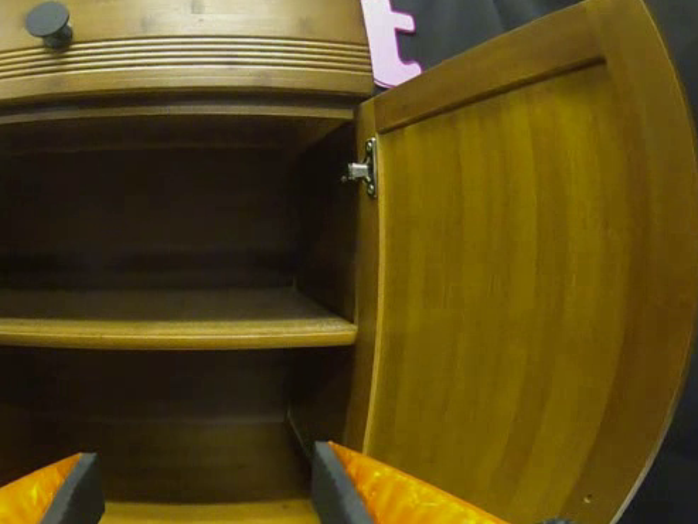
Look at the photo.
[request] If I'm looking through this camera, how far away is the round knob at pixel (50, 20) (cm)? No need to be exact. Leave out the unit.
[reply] 25
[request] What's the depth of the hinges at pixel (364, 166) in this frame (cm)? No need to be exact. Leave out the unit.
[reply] 41
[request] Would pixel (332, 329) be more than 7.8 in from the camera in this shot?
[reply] Yes
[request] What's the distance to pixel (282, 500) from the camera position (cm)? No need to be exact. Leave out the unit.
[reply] 57
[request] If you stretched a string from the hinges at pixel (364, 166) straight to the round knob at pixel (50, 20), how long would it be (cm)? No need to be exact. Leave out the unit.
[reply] 31
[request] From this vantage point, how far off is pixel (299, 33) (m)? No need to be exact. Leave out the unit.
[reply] 0.38
